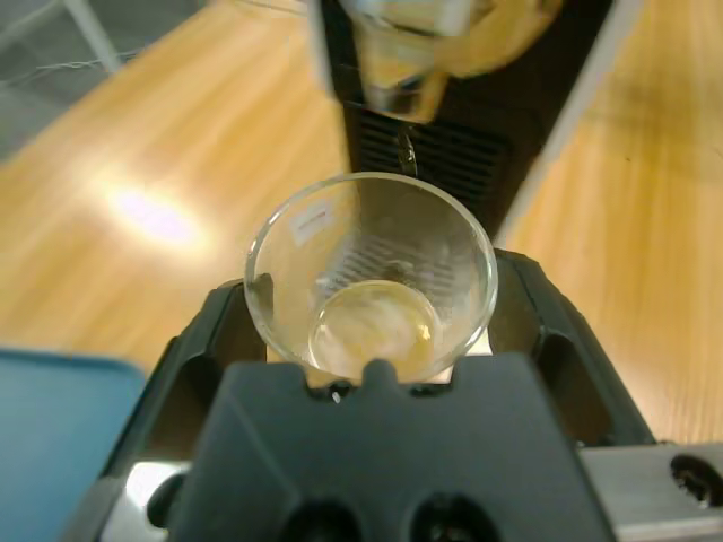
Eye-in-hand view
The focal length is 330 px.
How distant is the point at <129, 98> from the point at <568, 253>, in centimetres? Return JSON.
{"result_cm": 42.4}
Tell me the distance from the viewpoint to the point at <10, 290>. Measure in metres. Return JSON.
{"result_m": 0.231}
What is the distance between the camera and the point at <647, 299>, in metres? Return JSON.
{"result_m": 0.225}
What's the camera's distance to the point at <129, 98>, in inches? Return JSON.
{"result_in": 12.9}
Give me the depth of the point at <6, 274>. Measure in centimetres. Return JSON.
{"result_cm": 23.6}
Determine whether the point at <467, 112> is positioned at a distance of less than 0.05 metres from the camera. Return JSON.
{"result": false}
